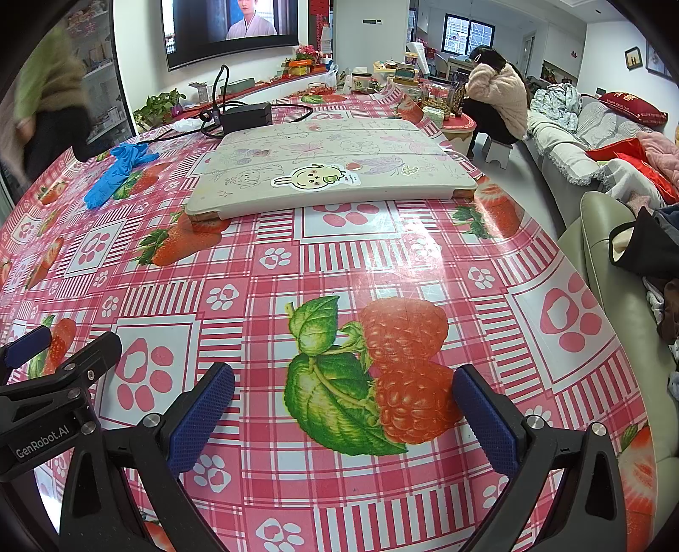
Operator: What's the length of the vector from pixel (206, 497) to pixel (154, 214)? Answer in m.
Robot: 0.226m
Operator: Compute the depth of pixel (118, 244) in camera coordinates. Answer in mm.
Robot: 168mm
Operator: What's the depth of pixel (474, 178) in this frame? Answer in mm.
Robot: 210mm
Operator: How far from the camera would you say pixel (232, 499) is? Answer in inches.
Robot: 3.0in
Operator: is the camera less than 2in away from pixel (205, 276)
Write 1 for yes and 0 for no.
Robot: 0
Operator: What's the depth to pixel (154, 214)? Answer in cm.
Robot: 18.8cm
